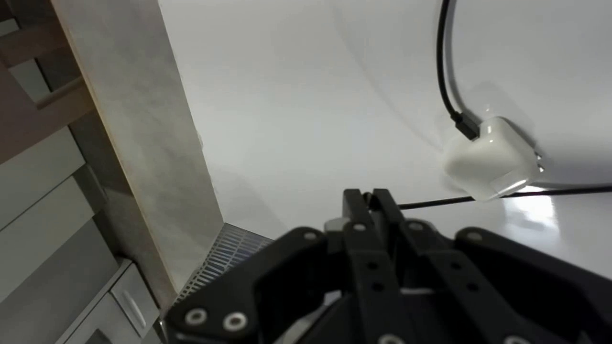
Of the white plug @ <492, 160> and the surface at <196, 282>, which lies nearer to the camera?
The white plug @ <492, 160>
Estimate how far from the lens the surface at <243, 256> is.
397mm
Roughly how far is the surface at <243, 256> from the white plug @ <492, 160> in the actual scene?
275mm
